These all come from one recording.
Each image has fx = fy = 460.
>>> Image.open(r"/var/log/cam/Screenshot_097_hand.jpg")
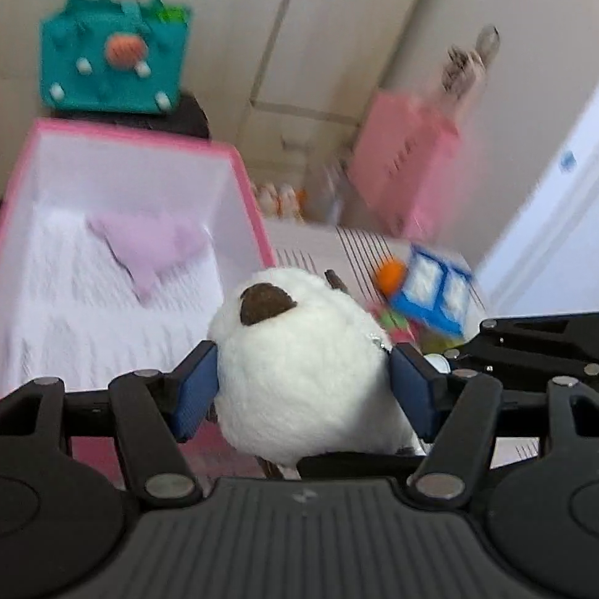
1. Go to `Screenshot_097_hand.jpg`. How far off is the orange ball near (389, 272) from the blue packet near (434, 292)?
Around 7 cm
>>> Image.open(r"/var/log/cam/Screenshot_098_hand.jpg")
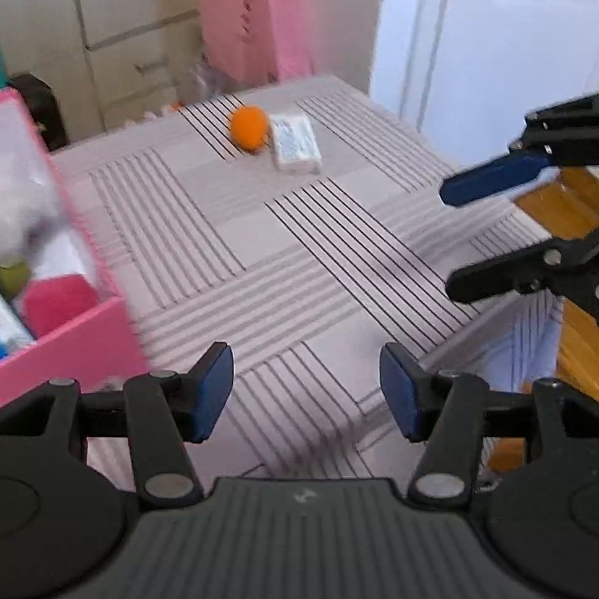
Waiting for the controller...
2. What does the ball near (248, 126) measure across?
Around 4 cm
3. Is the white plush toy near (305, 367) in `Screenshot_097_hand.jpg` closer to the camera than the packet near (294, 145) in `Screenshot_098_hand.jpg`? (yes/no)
Yes
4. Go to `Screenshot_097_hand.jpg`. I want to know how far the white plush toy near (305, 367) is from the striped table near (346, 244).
Around 47 cm
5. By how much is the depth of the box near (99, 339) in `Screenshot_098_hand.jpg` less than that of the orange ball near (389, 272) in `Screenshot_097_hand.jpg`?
34 cm
